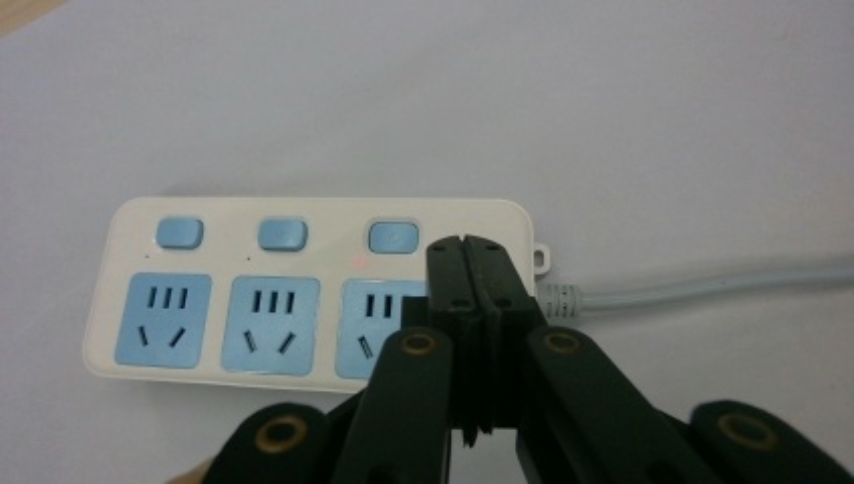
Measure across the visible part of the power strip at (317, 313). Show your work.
True span ≈ 6.9 cm
Edge pixels: (317, 198), (317, 388)
Apparent span = 388 - 198 = 190 px
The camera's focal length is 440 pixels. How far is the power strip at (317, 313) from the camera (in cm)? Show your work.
Distance from the camera = focal length · true span / apparent span = 440 · 6.9 / 190 = 16.0 cm
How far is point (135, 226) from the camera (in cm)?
17.3
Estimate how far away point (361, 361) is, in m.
0.149
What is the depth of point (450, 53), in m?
0.214
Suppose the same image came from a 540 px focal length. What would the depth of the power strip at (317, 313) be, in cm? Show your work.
Distance from the camera = focal length · true span / apparent span = 540 · 6.9 / 190 = 19.6 cm
